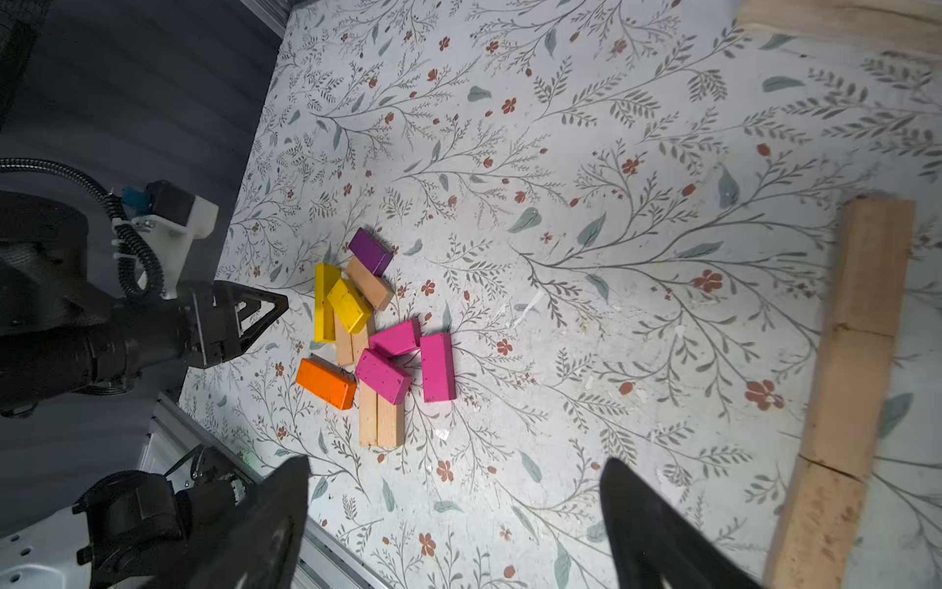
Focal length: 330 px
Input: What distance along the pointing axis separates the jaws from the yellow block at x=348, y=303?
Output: 26.6 centimeters
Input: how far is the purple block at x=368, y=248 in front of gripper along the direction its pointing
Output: 31.2 centimeters
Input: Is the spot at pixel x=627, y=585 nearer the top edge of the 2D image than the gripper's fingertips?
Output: No
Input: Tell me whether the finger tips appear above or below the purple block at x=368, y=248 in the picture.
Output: Below
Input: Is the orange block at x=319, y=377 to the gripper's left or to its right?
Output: Left
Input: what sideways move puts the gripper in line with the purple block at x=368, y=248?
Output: Left: 10.9 centimeters
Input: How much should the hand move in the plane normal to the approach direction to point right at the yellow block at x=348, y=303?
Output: Left: 12.5 centimeters, then down: 9.4 centimeters
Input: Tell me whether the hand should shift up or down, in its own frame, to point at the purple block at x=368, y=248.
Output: Down
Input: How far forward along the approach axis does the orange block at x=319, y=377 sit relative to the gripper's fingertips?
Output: 24.7 centimeters
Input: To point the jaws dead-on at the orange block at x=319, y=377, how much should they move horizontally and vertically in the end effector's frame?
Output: Left: 16.7 centimeters, then down: 17.8 centimeters
